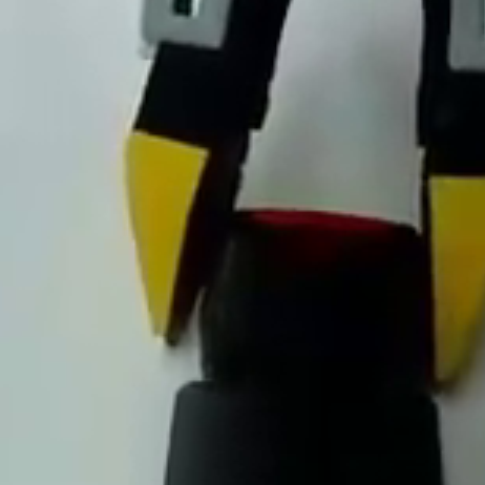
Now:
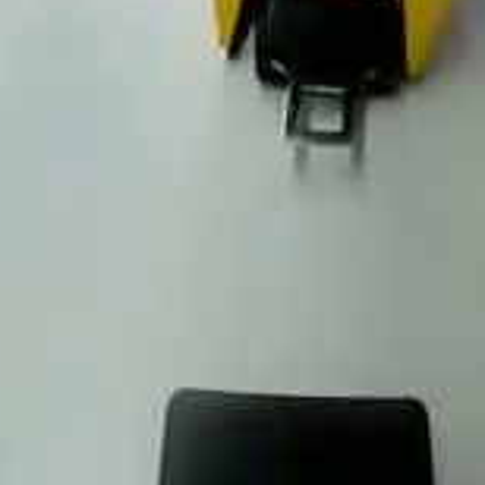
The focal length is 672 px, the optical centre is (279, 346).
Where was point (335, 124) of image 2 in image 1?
moved
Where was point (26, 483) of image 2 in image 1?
[28, 481]
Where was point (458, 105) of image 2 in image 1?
hidden
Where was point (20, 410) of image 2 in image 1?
[22, 410]
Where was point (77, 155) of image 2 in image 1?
[77, 160]
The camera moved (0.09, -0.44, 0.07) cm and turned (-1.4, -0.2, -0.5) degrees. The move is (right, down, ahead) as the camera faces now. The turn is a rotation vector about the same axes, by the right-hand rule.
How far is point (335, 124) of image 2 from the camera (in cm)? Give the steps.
Same point in image 1: it moved, so can't triangulate
Depth by eye ≈ 21.8 cm
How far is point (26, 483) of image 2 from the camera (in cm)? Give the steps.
Same point in image 1: (28, 481)
Lens distortion: too large to triangulate
Depth by eye ≈ 14.6 cm
